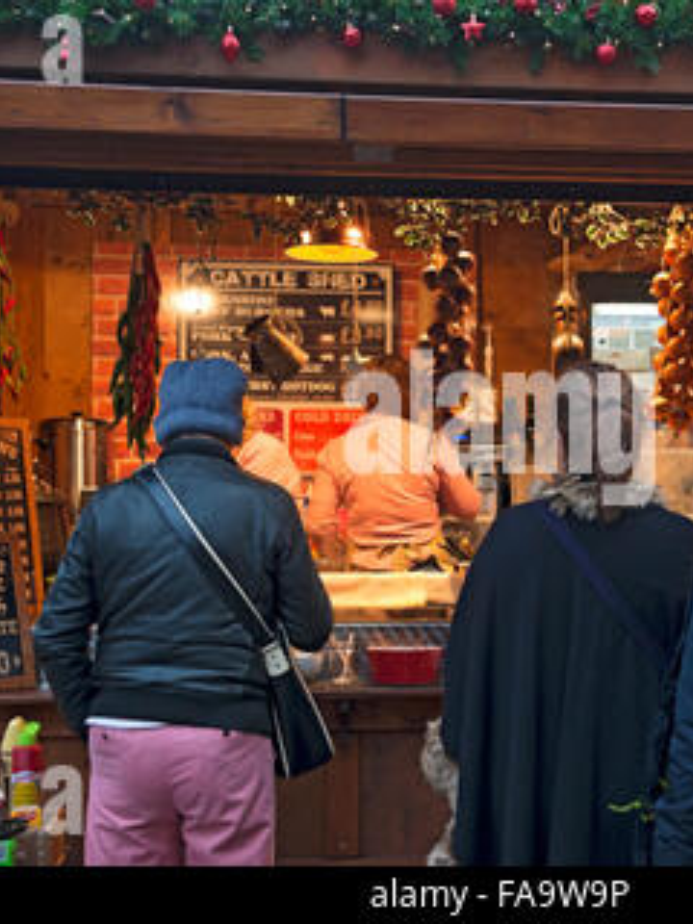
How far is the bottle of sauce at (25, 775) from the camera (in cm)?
377.0
